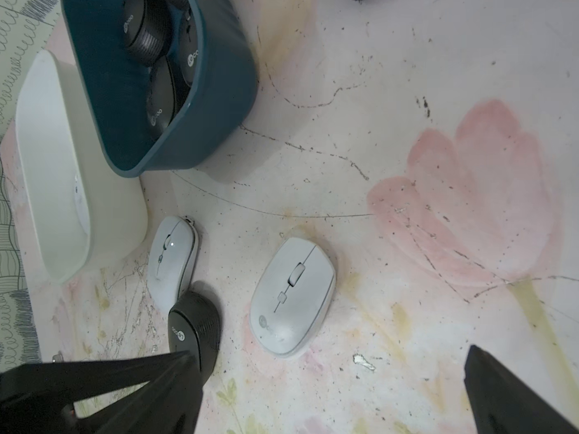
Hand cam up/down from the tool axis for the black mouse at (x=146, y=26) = Up
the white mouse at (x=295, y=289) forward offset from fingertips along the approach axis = 0.100 metres
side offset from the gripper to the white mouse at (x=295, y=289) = Left: 0.028 metres
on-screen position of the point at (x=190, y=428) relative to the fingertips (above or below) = Below
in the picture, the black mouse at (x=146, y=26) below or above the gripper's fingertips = Above
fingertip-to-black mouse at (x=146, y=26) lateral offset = Left: 0.185 metres
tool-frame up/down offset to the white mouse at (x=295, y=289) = Down: 0.055 metres
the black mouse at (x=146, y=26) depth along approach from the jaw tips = 0.258 metres
